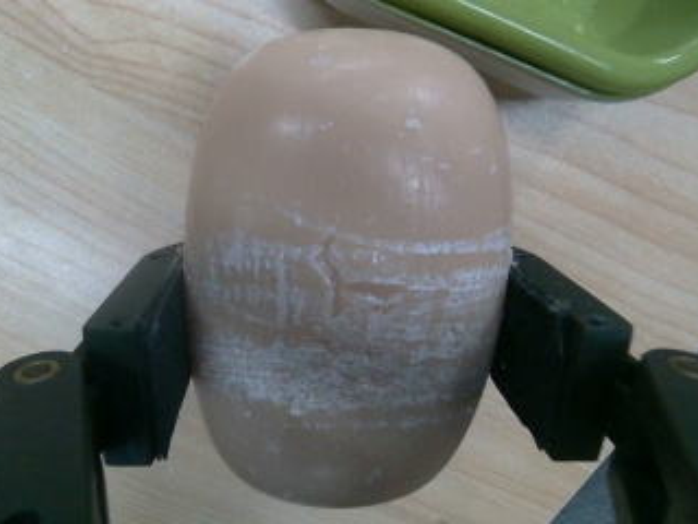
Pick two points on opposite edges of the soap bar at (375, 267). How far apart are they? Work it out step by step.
True span ≈ 5.4 cm
Edge pixels: (184, 267), (507, 267)
Apparent span = 507 − 184 = 323 px
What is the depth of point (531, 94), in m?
0.129
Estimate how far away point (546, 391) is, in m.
0.074
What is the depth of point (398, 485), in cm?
8.1
